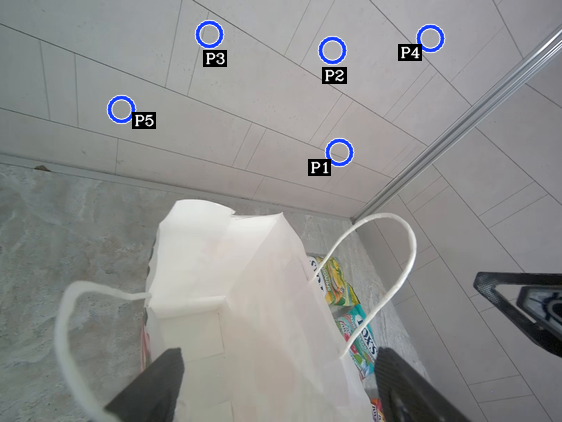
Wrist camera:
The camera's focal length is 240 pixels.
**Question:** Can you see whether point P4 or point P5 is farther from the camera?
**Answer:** Point P4.

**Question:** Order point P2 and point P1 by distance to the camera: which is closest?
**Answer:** Point P2.

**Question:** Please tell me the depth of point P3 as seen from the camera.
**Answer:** 39.5 cm.

